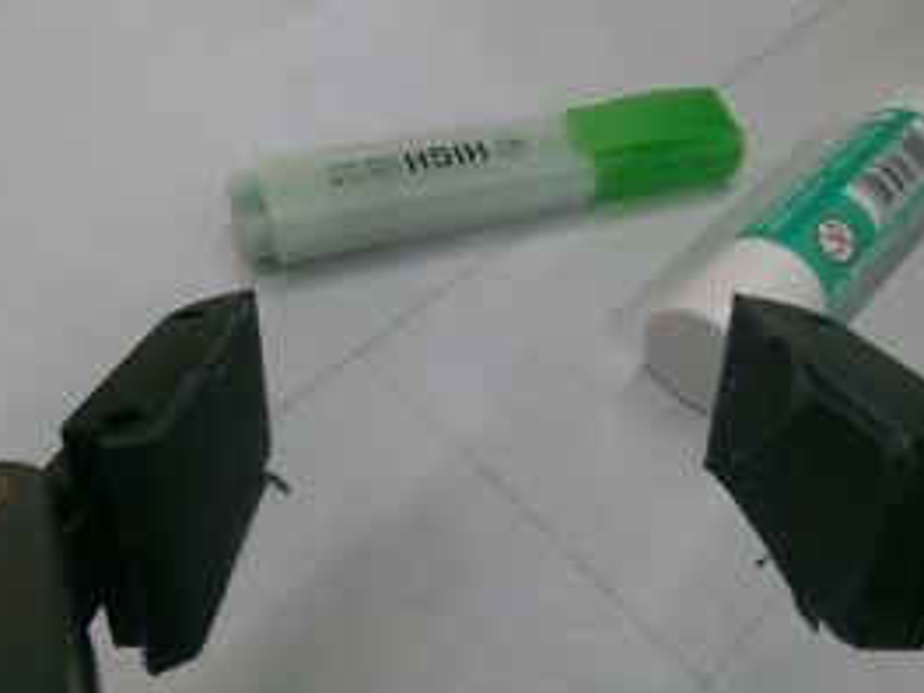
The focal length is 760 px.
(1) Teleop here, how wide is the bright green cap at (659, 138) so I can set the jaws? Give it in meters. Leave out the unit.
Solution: 0.023
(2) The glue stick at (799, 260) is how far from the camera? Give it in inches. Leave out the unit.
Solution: 5.7
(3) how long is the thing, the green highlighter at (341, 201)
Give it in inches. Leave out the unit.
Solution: 4.7
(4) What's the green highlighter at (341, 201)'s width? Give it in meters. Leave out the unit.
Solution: 0.022
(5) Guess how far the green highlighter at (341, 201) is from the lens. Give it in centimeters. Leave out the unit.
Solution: 16.4
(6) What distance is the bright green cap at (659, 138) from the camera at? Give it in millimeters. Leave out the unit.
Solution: 176
